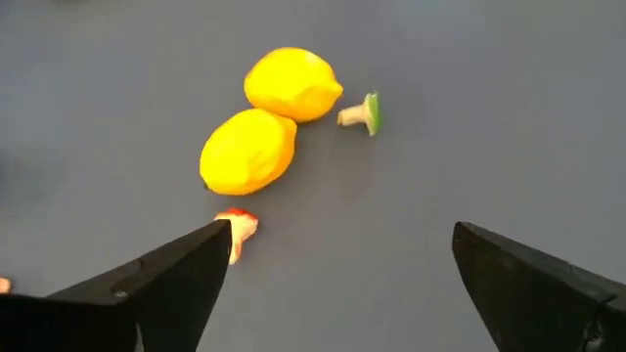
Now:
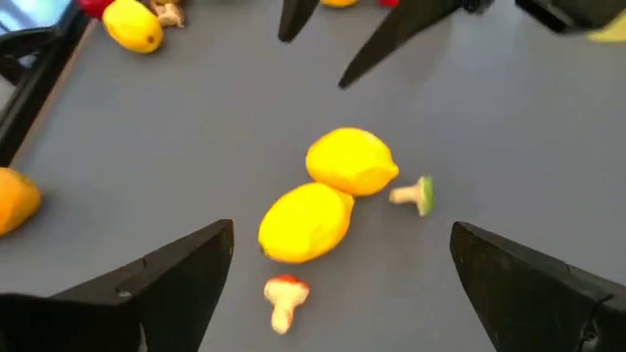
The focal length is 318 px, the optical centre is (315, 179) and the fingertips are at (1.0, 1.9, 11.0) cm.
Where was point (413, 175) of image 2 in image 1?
[359, 93]
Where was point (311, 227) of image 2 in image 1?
[249, 155]
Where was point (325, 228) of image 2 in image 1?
[263, 155]
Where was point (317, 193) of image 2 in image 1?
[255, 121]
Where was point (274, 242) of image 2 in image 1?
[216, 176]
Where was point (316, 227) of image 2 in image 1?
[254, 155]
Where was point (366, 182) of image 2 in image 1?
[308, 105]
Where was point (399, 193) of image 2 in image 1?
[346, 114]
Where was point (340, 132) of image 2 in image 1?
[279, 53]
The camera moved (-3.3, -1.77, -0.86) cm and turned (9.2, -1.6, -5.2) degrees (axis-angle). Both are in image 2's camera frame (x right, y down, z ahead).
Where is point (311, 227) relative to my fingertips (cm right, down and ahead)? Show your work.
Match in image 1: (249, 155)
Lens distortion: small
With the camera's turn undone = (249, 155) rotated by (-9.2, 1.6, 5.2) degrees = (258, 201)
Shift in x = 258 - 311 = -53 px
Pixels from centre = 258 - 315 = -57 px
Depth = (focal length · move right - pixels from centre · move ahead) / shift = (318 · (-3.3) - (-57) · (-0.86)) / (-53) = (-1049.4 - 49.02) / (-53) = -1098.42 / (-53) = 20.7 cm
Right of the camera = (x - centre x) · depth / focal length = (311 - 315) · 20.7 / 318 = -0.3 cm
Down from the camera = (y - centre y) · depth / focal length = (227 - 179) · 20.7 / 318 = 3.1 cm
Offset = (right, down, depth) - fingertips = (-0.3, 3.1, 20.7) - (1.0, 1.9, 11.0) = (-1.3, 1.2, 9.7) cm
Would the fingertips close on that exact spot? no
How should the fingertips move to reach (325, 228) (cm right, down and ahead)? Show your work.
Match in image 1: (263, 155)
Lens distortion: small
With the camera's turn undone = (263, 155) rotated by (-9.2, 1.6, 5.2) degrees = (272, 202)
Shift in x = 272 - 325 = -53 px
Pixels from centre = 272 - 315 = -43 px
Depth = (focal length · move right - pixels from centre · move ahead) / shift = (318 · (-3.3) - (-43) · (-0.86)) / (-53) = (-1049.4 - 36.98) / (-53) = -1086.38 / (-53) = 20.5 cm
Right of the camera = (x - centre x) · depth / focal length = (325 - 315) · 20.5 / 318 = 0.6 cm
Down from the camera = (y - centre y) · depth / focal length = (228 - 179) · 20.5 / 318 = 3.2 cm
Offset = (right, down, depth) - fingertips = (0.6, 3.2, 20.5) - (1.0, 1.9, 11.0) = (-0.4, 1.3, 9.5) cm
Would the fingertips close on that exact spot? no
